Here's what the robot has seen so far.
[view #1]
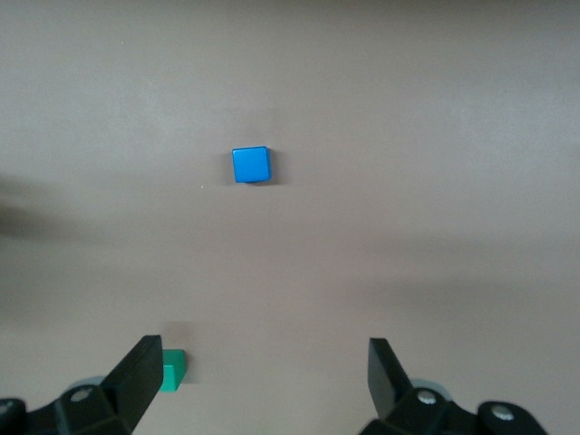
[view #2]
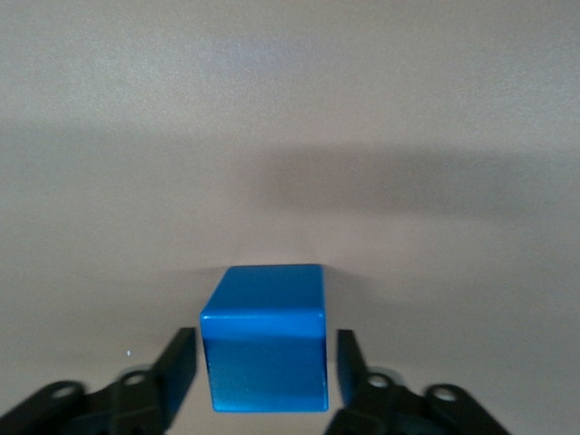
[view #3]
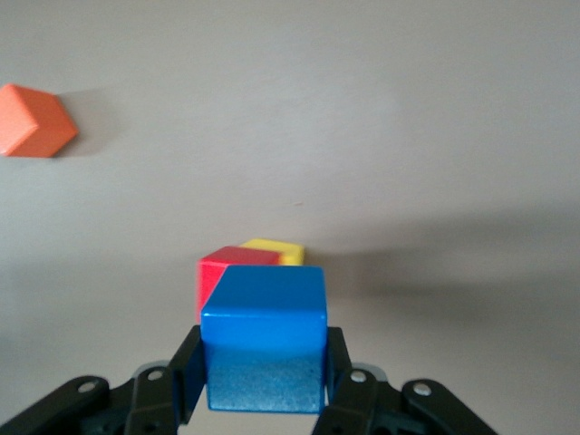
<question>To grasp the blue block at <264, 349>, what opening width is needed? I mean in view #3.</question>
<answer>Roughly 5.0 cm</answer>
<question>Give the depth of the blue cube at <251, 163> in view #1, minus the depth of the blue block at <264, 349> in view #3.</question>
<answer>37.0 cm</answer>
